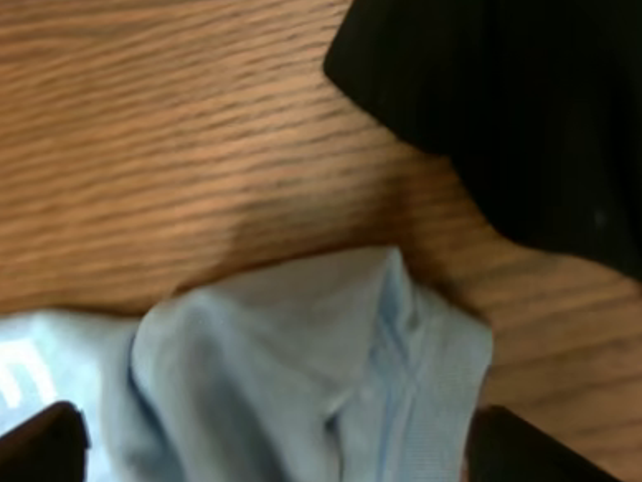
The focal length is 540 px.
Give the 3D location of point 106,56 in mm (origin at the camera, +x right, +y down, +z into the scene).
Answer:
(-61, -52, 145)

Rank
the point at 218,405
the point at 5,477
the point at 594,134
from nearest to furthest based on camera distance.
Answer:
the point at 5,477 < the point at 594,134 < the point at 218,405

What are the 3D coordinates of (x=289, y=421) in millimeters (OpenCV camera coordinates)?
(-9, 50, 148)

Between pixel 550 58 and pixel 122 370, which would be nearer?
pixel 550 58

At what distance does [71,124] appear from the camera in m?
0.151

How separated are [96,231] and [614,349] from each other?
0.148 m

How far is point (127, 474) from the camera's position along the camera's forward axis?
6.09 inches

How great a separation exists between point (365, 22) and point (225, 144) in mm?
48

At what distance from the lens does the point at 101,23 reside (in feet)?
0.471

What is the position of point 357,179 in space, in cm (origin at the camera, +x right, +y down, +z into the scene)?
(0.9, -1.7, 14.5)

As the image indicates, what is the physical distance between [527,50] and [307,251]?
0.239 ft

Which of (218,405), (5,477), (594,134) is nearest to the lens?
(5,477)

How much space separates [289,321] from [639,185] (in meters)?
0.087

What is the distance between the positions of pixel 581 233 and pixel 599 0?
5.2cm

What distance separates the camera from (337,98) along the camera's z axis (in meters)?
0.141

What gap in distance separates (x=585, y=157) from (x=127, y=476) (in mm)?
149

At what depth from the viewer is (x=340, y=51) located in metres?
0.137

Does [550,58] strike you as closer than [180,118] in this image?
Yes

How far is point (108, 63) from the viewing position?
0.146m

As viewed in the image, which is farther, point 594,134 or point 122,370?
point 122,370

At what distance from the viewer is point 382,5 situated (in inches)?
5.19

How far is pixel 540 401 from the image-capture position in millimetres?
152

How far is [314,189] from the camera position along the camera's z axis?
14.6cm
